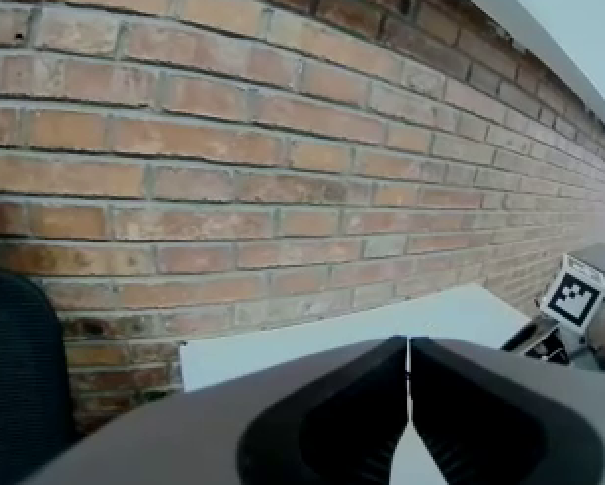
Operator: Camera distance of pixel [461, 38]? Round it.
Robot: approximately 45 centimetres
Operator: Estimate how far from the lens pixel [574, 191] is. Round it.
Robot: approximately 94 centimetres
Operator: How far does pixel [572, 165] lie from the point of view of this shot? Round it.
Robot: approximately 84 centimetres
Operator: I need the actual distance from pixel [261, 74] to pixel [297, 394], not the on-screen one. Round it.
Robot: approximately 42 centimetres
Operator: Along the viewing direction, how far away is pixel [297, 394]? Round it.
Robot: approximately 8 centimetres
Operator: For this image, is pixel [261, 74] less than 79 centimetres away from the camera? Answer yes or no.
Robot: yes
